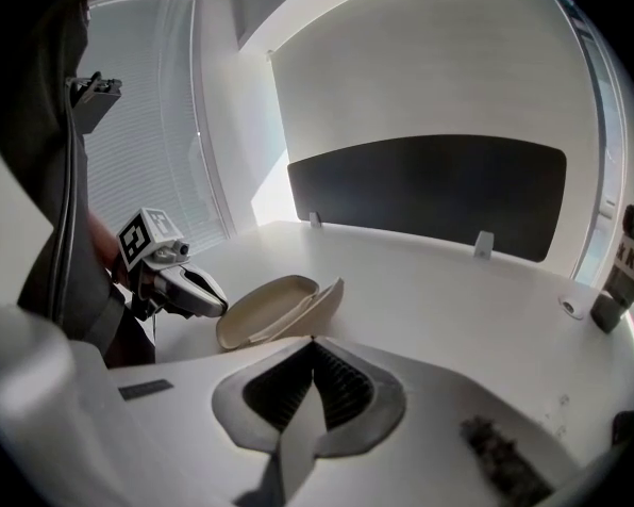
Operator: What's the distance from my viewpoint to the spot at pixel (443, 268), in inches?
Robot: Approx. 10.9 in.
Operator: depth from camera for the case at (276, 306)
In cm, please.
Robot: Approx. 25.1 cm.
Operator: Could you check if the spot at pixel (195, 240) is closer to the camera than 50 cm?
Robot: No.
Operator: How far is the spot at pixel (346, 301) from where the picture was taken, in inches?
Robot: Approx. 10.0 in.
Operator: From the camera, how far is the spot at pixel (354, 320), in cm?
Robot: Approx. 22.0 cm.
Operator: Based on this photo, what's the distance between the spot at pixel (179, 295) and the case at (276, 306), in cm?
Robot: Approx. 14.4 cm.
